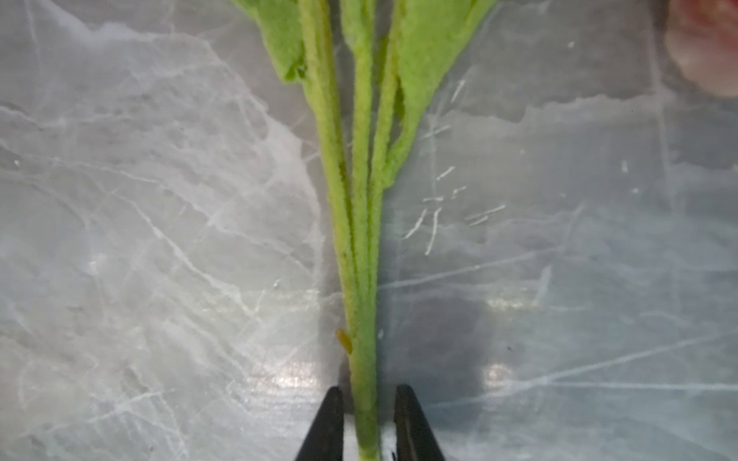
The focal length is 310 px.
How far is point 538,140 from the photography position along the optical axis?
0.082m

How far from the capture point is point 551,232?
0.281 ft

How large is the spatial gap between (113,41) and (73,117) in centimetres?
2.6

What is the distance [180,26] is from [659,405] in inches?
6.83

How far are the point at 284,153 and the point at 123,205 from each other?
0.056 metres

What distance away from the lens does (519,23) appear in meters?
0.078

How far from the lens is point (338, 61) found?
8.4 cm

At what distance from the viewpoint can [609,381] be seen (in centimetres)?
9.0

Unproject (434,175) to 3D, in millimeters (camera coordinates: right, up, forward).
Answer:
(18, 15, 86)

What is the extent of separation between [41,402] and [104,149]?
0.093 metres

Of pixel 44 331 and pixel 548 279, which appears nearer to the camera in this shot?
pixel 548 279

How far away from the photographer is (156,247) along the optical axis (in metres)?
0.098

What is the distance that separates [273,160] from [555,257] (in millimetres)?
86

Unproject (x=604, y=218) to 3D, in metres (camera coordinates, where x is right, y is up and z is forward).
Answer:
(0.065, 0.003, 0.084)

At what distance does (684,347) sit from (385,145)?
100mm

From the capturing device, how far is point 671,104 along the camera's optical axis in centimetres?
7.8

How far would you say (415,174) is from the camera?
87 mm

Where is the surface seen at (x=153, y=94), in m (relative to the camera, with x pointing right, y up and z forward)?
(-0.065, 0.038, 0.091)

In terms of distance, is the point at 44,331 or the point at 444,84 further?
the point at 44,331

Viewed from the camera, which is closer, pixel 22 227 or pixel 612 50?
pixel 612 50

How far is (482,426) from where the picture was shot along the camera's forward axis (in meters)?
0.097
